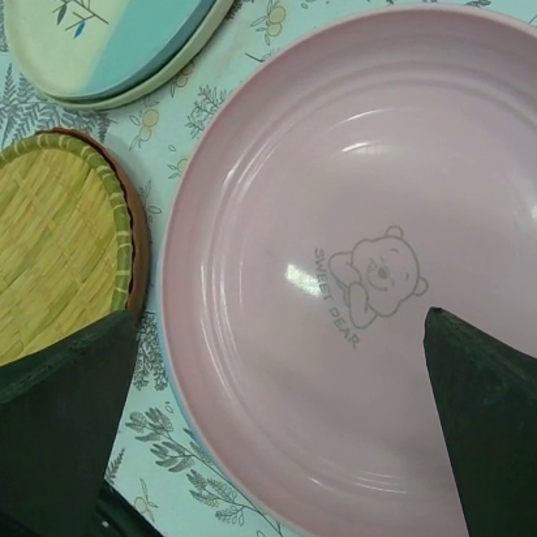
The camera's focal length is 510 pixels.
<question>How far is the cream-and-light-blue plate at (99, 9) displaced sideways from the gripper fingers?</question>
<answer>0.113 m to the left</answer>
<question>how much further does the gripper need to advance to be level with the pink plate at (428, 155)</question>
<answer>Roughly 0.078 m</answer>
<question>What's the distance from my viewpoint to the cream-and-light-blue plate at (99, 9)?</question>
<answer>Roughly 0.312 m</answer>
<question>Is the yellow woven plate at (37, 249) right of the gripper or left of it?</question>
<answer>Left</answer>
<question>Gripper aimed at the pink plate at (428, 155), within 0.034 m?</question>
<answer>No</answer>
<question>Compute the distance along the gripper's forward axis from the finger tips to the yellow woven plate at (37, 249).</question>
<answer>Roughly 0.128 m</answer>
